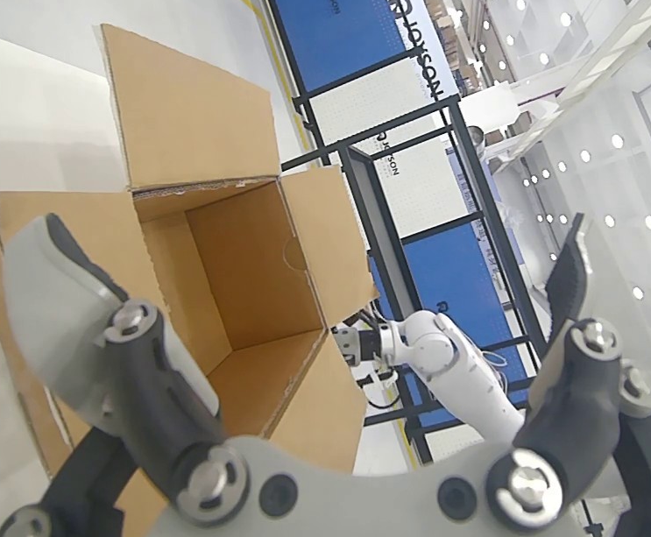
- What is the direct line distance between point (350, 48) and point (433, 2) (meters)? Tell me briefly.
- The distance separating point (350, 48) and point (433, 2) is roughly 2.87 metres.
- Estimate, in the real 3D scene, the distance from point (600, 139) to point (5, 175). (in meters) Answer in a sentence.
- In the real scene, point (600, 139) and point (5, 175) are separated by 6.57 metres, point to point.
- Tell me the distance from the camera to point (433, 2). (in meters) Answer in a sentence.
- In this image, the depth of point (433, 2) is roughly 4.99 metres.
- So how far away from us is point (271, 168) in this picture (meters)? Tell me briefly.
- Point (271, 168) has a depth from the camera of 0.55 metres.
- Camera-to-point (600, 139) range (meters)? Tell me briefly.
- Along the camera's viewing axis, point (600, 139) is 5.24 metres out.
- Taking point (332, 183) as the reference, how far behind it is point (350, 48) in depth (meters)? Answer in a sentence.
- The depth offset of point (350, 48) relative to point (332, 183) is 2.45 metres.
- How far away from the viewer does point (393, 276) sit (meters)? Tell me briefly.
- From the lens, point (393, 276) is about 1.23 metres away.
